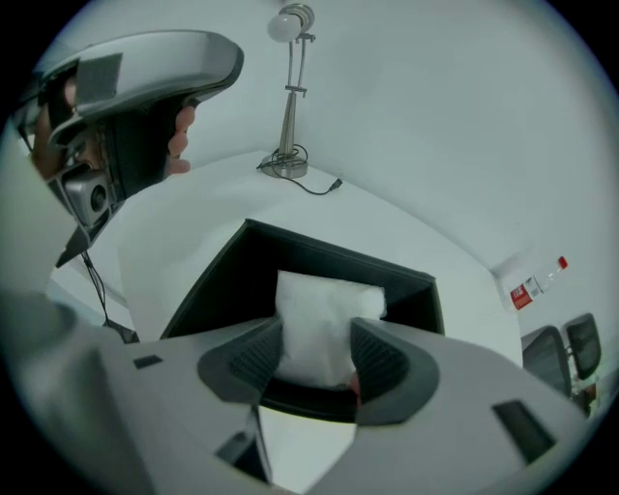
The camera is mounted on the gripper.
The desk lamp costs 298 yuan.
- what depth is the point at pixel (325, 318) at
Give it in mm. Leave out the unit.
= 102
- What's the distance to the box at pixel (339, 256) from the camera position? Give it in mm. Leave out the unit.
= 124
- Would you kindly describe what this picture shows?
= A gripper holds a soft white item over an open dark box on a white table, with a lamp, a bottle and another hand-held gripper nearby.
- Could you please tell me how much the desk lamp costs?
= The desk lamp costs 298 yuan.
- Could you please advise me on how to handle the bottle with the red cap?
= Grip it gently and keep it upright.
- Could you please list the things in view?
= Lamp, bottle, dark box, white item, grippers, table, chairs, cable
